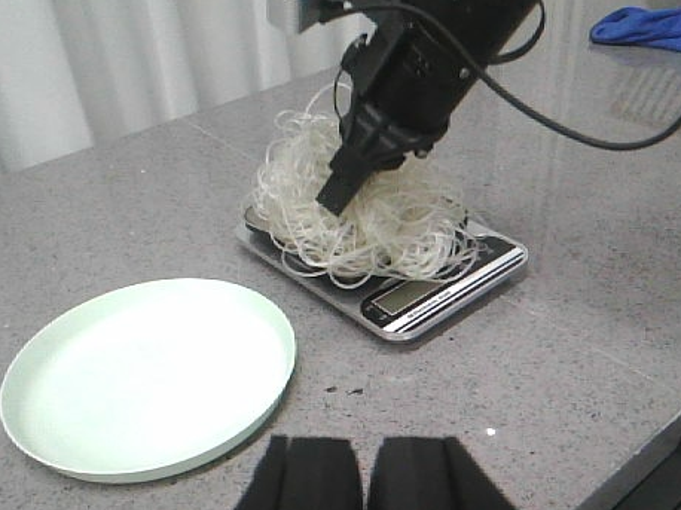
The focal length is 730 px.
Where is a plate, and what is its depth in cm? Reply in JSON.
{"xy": [143, 375], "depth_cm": 48.1}
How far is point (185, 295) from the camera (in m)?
0.533
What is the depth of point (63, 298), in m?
0.565
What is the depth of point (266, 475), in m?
0.100
